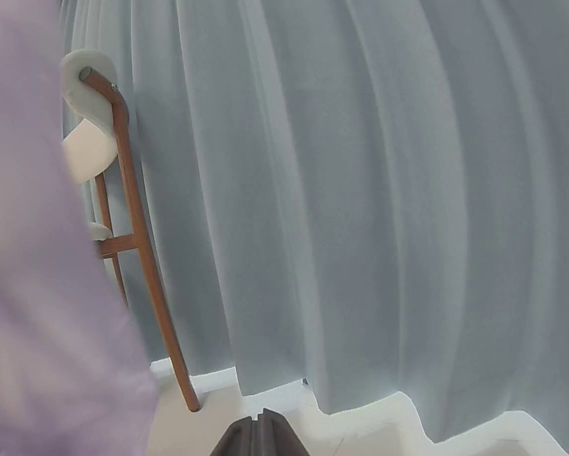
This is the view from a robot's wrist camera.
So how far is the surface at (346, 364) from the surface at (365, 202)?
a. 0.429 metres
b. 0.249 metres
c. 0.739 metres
b.
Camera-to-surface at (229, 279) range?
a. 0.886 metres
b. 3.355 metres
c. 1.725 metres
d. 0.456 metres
d.
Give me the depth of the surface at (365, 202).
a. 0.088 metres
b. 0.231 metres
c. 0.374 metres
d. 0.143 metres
c.
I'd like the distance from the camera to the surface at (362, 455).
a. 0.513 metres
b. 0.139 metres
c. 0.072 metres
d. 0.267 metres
d.
